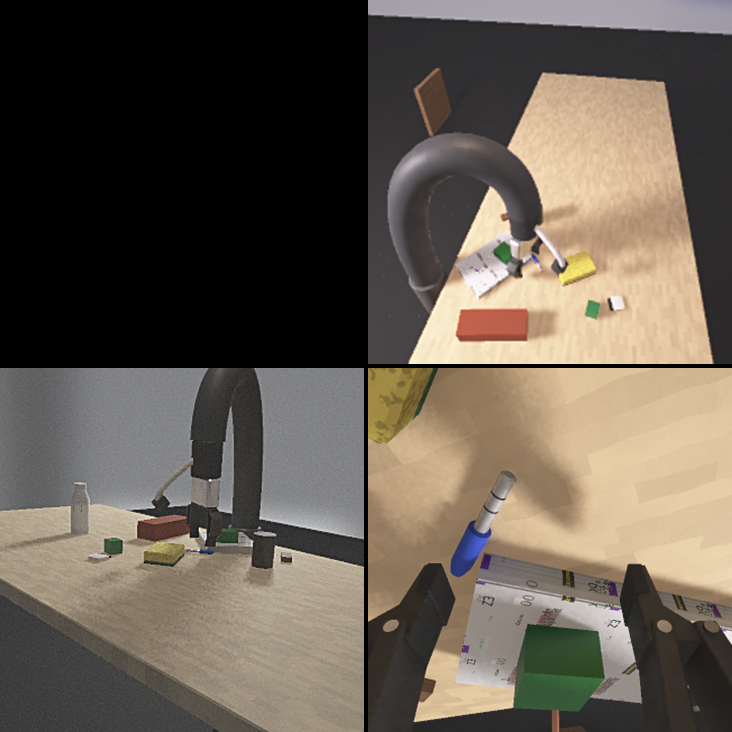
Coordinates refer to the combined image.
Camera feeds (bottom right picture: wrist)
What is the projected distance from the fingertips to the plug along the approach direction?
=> Approx. 0.012 metres
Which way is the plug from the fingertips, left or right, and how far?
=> Left by 0.023 metres
